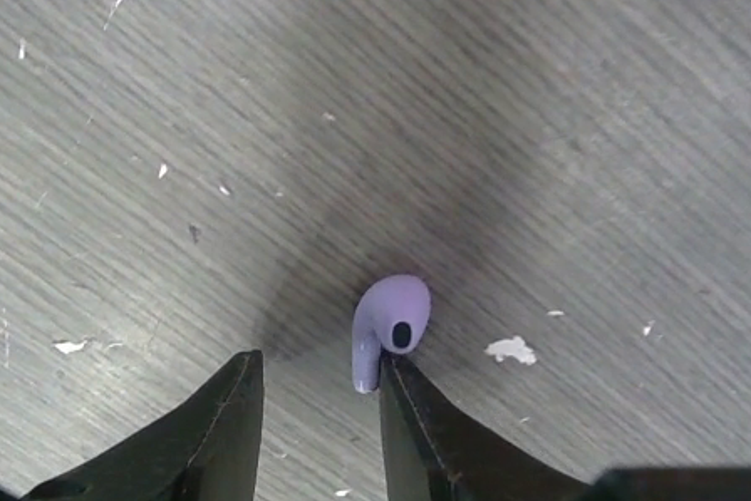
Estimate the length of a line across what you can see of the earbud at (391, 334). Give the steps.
Physical size ≈ 1.5 cm
Opposite edges: (352, 334), (423, 334)
Size in the image = 423 - 352 = 71 px
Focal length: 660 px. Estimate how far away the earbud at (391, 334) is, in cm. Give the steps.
Depth = focal length * physical size / size in the image = 660 * 1.5 / 71 = 13.9 cm
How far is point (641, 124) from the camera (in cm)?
11.4
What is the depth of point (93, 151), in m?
0.14
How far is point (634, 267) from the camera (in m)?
0.13
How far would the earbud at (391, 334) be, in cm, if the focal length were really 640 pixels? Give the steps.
Depth = focal length * physical size / size in the image = 640 * 1.5 / 71 = 13.5 cm
